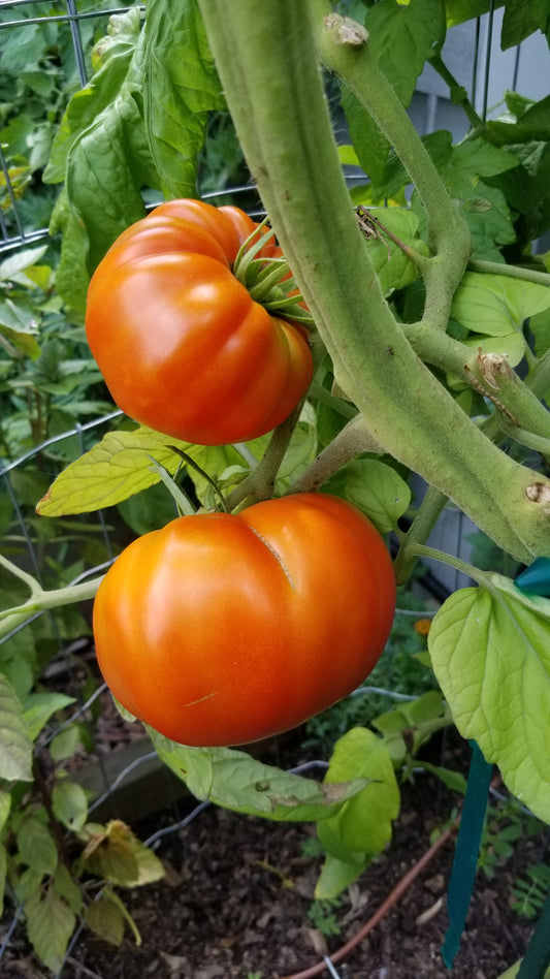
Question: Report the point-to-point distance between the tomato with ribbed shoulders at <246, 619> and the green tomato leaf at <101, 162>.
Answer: 19.1 cm.

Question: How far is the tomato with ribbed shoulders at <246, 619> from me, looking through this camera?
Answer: 35.3 cm.

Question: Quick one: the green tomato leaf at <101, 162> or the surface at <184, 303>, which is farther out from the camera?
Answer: The green tomato leaf at <101, 162>.

